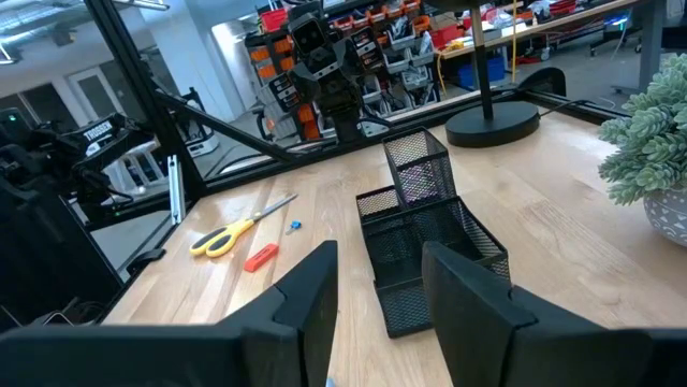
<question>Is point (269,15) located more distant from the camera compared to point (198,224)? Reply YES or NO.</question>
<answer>YES.</answer>
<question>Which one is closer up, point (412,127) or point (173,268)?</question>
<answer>point (173,268)</answer>
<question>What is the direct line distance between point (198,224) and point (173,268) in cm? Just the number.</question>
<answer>13.8</answer>
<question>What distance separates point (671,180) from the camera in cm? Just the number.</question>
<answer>22.9</answer>
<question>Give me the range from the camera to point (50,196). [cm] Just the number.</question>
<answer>69.6</answer>
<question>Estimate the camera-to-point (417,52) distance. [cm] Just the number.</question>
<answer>212.0</answer>
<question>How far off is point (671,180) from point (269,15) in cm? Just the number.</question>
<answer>258.8</answer>
